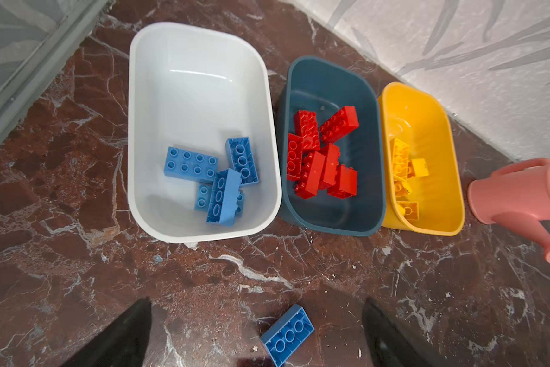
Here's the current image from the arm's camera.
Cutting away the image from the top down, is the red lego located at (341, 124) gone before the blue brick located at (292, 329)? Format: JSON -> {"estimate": "yes"}
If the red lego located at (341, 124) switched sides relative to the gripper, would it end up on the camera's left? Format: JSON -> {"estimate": "yes"}
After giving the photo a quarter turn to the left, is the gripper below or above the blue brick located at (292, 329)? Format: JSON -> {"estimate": "below"}
